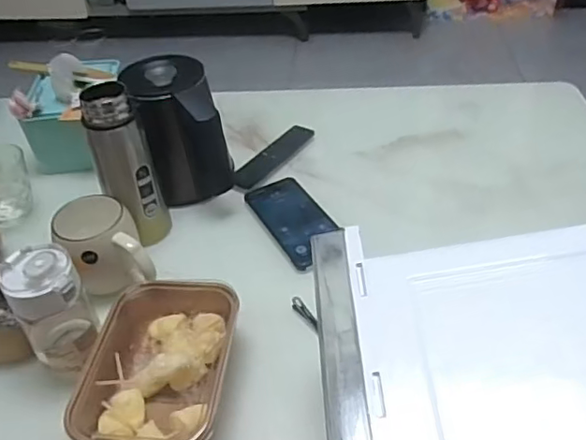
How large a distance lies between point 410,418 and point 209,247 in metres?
0.426

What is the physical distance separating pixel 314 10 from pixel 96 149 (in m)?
1.609

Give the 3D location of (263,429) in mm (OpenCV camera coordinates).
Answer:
(-28, 197, 541)

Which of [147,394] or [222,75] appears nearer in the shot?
[147,394]

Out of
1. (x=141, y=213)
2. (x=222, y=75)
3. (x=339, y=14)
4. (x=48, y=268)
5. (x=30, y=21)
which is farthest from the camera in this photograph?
(x=30, y=21)

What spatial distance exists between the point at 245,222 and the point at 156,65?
0.765 ft

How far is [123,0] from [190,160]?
1645mm

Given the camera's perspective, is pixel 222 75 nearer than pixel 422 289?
No

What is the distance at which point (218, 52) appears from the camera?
204.2cm

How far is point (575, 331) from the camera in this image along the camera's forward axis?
0.363m

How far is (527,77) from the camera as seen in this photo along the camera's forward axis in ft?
6.470

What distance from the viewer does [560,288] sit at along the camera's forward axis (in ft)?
1.238

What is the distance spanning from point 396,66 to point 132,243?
161.5cm

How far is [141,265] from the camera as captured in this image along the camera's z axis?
2.039 ft

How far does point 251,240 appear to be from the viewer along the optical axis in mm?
725

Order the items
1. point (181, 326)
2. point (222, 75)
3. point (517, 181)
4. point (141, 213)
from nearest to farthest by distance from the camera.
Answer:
point (181, 326), point (141, 213), point (517, 181), point (222, 75)

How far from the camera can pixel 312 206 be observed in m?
0.750

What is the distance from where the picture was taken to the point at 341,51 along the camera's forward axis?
207.1cm

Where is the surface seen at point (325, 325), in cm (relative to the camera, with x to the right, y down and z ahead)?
(2.3, 7.4, 40.3)

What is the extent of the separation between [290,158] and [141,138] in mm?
254

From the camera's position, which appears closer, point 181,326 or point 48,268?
point 48,268

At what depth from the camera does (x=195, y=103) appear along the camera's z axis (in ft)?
2.314

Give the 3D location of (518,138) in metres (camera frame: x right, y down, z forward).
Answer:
(0.330, -0.120, 0.842)
